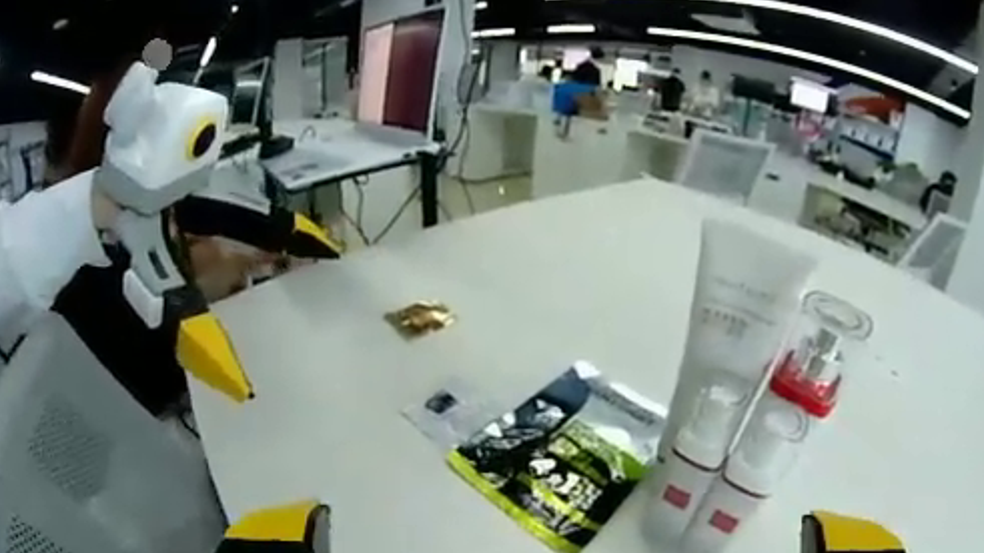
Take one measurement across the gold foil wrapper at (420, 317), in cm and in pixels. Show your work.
Real size ~ 6.2 cm
Endpoints: (393, 326), (447, 310)
Size in pixels = sqrt((447 - 393)**2 + (326 - 310)**2) = 56 px
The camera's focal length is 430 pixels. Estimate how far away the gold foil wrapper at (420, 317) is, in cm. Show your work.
Depth = focal length * real size / size in pixels = 430 * 6.2 / 56 = 47.6 cm
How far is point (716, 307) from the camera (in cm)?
20.2
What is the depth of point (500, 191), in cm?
343.9
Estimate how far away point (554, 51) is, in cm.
458.9
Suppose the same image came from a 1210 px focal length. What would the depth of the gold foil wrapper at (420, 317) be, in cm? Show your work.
Depth = focal length * real size / size in pixels = 1210 * 6.2 / 56 = 134.0 cm
